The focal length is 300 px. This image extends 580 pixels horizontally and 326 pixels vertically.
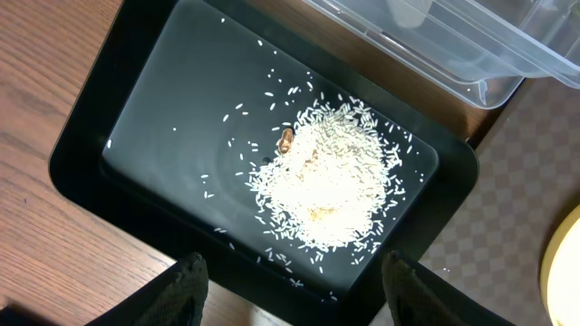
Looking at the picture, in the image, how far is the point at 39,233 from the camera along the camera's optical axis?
0.27 metres

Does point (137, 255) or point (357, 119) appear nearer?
point (357, 119)

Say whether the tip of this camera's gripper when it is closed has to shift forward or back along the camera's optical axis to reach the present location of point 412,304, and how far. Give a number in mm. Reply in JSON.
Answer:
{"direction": "back", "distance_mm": 20}

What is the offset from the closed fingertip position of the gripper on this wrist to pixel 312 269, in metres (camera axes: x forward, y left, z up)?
(0.168, -0.019, -0.061)

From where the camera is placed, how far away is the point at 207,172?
9.84 inches

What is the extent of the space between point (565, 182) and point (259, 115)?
0.26 m

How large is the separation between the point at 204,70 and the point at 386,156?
16.4 cm

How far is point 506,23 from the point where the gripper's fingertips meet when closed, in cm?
14.0

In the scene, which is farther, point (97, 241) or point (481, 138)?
point (97, 241)

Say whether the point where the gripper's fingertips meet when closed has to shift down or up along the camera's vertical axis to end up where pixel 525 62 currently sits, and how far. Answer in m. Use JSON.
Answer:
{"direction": "up", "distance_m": 0.085}

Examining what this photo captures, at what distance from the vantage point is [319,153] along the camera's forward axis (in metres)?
0.24

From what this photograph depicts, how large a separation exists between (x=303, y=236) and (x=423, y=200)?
0.11 m

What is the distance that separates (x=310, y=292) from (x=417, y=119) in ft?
0.57

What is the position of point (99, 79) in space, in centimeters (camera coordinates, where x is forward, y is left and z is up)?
(20.6, 13.7, 6.0)

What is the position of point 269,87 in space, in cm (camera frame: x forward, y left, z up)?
(23.6, 1.8, 6.1)

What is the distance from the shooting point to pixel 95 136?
0.779ft

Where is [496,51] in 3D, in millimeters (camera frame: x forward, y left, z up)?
(155, -108, 60)

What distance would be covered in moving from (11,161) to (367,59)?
0.32 metres

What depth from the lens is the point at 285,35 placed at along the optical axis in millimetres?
211

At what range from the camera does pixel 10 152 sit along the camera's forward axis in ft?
0.83

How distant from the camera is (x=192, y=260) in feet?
0.28

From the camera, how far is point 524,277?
0.854 ft

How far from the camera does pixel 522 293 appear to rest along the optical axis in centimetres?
26.3

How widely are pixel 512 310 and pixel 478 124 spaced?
17.5 cm

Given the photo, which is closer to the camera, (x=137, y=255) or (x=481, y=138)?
(x=481, y=138)
